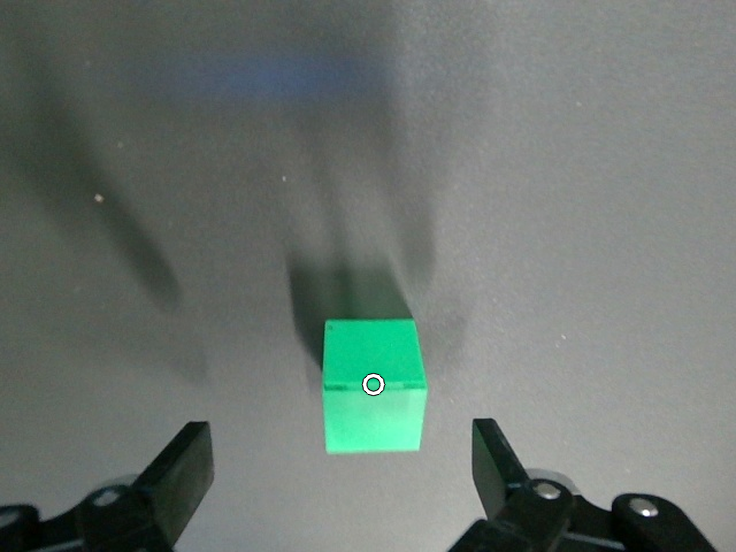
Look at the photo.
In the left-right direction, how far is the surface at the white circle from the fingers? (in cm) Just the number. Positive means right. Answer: +1.1
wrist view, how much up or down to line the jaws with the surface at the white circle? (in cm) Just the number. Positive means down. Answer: -3.1
